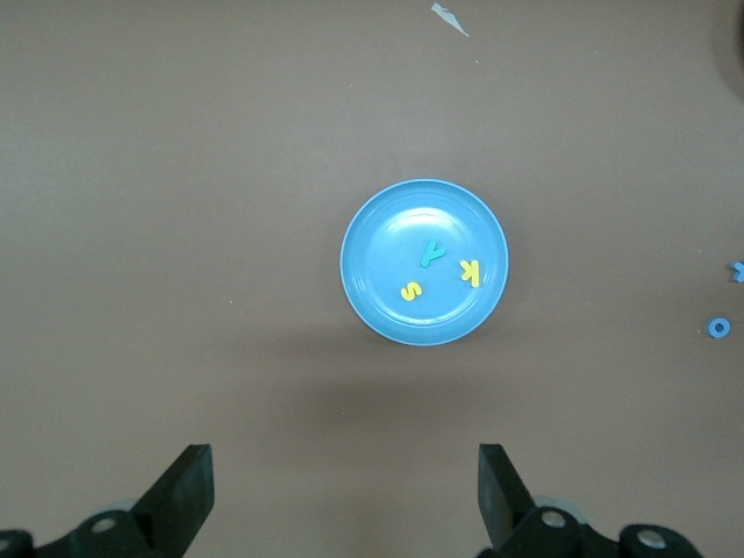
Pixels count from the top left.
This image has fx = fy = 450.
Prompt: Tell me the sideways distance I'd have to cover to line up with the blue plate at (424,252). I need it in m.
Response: 0.069 meters right.

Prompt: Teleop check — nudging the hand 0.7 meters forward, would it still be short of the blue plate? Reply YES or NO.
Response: NO.

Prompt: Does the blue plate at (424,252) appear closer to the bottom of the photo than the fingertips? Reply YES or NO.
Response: NO.

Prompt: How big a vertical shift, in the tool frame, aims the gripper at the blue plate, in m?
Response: 0.066 meters up.

